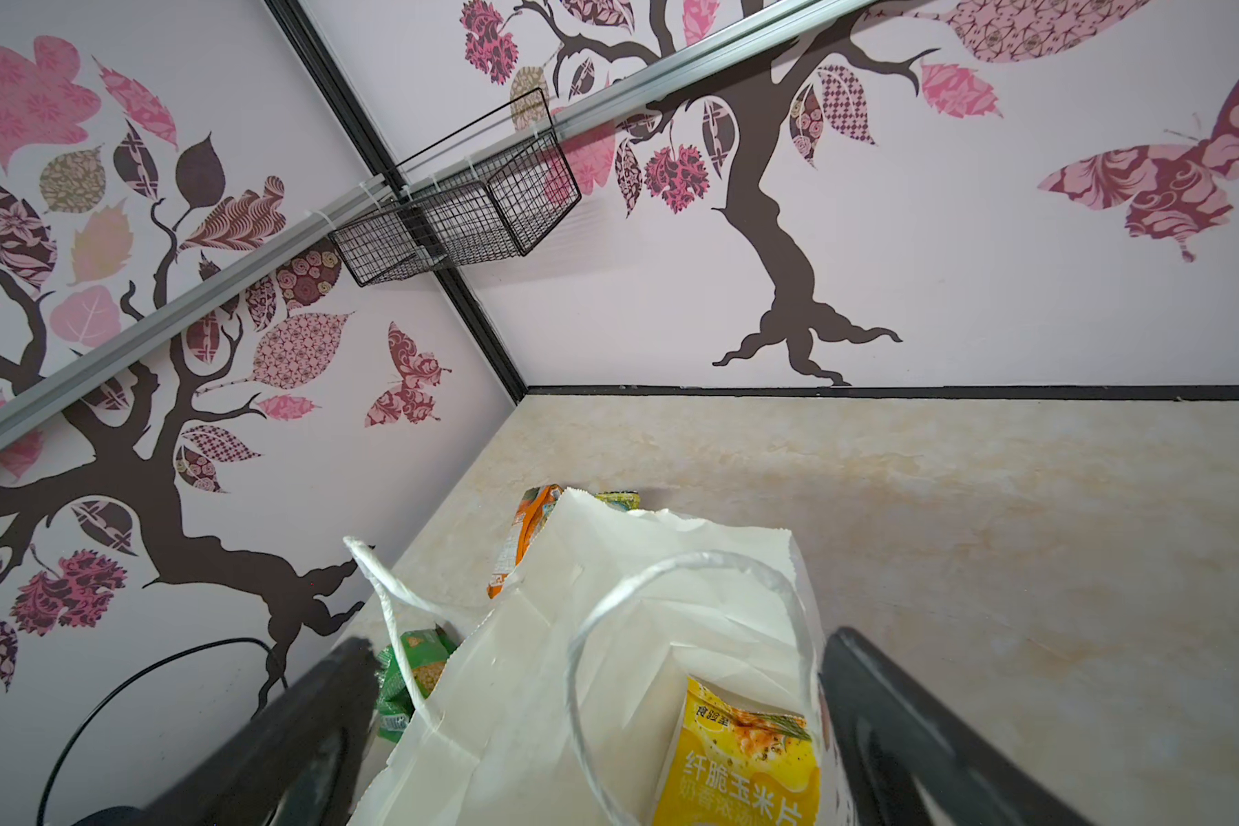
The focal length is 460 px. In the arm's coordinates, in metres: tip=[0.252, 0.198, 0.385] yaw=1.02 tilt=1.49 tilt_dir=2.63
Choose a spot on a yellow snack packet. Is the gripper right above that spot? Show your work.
Yellow snack packet: pixel (743, 764)
Where the gripper would land: below the picture
Offset right in the picture: about -0.025 m
Offset up in the picture: about 0.106 m
Picture right, in the arm's axes = (cos(yaw), sin(yaw)) = (cos(1.02), sin(1.02)) = (0.523, 0.852)
Picture up, in the arm's axes = (-sin(yaw), cos(yaw)) = (-0.852, 0.523)
Move = offset right * picture right + offset up * picture up = -0.025 * (0.523, 0.852) + 0.106 * (-0.852, 0.523) = (-0.103, 0.034) m
Target = tip + move = (0.252, 0.198) + (-0.103, 0.034) = (0.149, 0.232) m
Distance to move = sqrt((-0.103)^2 + 0.034^2) = 0.108 m
Lined up (within 0.02 m)? 0.108 >= 0.02, so no
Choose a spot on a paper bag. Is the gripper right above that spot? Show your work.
Paper bag: pixel (481, 764)
Where the gripper would land: below the picture
Offset right in the picture: about -0.131 m
Offset up in the picture: about 0.056 m
Picture right, in the arm's axes = (cos(yaw), sin(yaw)) = (cos(1.02), sin(1.02)) = (0.523, 0.852)
Picture up, in the arm's axes = (-sin(yaw), cos(yaw)) = (-0.852, 0.523)
Move = offset right * picture right + offset up * picture up = -0.131 * (0.523, 0.852) + 0.056 * (-0.852, 0.523) = (-0.116, -0.082) m
Target = tip + move = (0.252, 0.198) + (-0.116, -0.082) = (0.136, 0.116) m
Distance to move = sqrt((-0.116)^2 + (-0.082)^2) = 0.142 m
Lined up (within 0.02 m)? 0.142 >= 0.02, so no
